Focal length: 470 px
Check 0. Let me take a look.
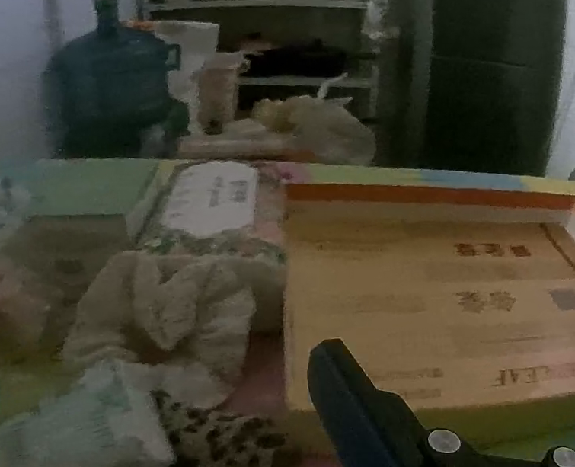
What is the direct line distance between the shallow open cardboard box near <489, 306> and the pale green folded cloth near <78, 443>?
26.5 centimetres.
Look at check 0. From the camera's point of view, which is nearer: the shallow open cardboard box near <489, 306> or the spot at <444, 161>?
The shallow open cardboard box near <489, 306>.
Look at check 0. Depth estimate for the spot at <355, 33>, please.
200.6 centimetres.
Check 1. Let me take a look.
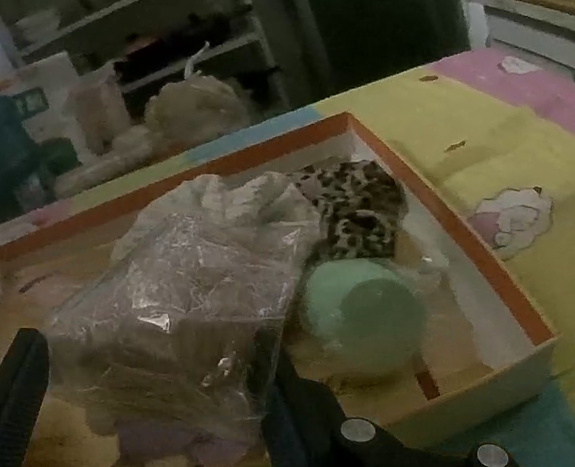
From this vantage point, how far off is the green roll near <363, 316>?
17.2 centimetres.
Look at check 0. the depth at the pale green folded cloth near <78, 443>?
15.0 centimetres.
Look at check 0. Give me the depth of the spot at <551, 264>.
35.2 centimetres.
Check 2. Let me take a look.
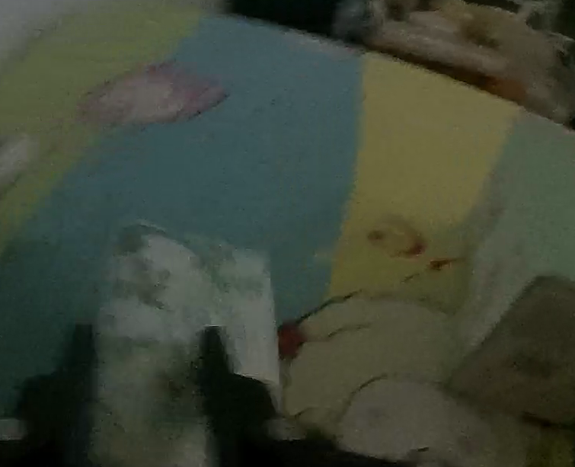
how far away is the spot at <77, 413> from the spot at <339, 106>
23.2 centimetres.
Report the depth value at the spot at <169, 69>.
27.7 centimetres.
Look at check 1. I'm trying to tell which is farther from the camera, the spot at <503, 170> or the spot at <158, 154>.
The spot at <158, 154>.
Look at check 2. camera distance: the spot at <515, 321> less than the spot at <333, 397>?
Yep.
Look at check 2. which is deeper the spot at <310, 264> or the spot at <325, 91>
The spot at <325, 91>.
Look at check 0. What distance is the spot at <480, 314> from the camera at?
29.4 centimetres.
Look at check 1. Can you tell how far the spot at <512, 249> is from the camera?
21.9 centimetres.
